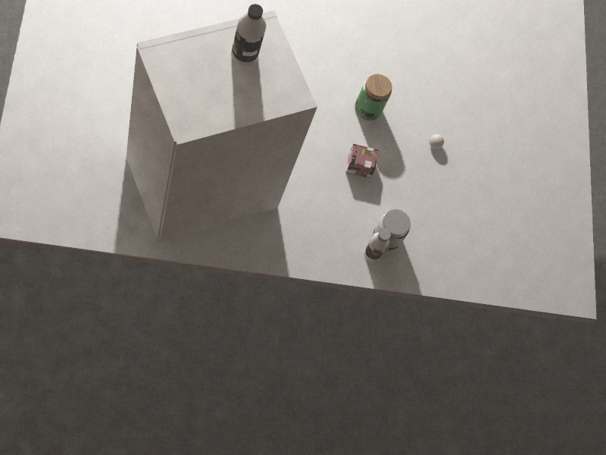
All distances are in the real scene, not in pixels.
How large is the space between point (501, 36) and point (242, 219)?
38.42 inches

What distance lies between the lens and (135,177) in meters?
2.826

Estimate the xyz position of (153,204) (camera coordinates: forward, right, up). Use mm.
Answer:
(2719, -360, 56)

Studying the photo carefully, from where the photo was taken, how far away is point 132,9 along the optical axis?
3.055 m

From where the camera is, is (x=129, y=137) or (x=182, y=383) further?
(x=182, y=383)

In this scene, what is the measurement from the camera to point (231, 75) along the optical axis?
7.946 feet

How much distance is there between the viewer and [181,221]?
8.936 feet

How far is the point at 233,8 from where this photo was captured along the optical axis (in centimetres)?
311.7

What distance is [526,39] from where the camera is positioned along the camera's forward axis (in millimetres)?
3262

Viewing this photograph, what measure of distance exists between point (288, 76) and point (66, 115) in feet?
2.382

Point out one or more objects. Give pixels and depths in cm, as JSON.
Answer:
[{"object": "bottle", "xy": [248, 36], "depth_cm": 233.6}, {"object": "jar", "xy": [395, 227], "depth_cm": 282.1}]

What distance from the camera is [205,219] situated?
2.777m

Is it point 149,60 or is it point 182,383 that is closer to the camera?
point 149,60

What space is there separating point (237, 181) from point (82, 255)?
3.919ft

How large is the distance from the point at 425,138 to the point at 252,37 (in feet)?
2.818

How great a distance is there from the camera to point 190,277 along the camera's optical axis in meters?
3.710

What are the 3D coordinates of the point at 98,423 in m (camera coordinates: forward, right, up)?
(3.462, -0.628, -0.600)

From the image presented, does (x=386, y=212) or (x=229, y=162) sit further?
(x=386, y=212)
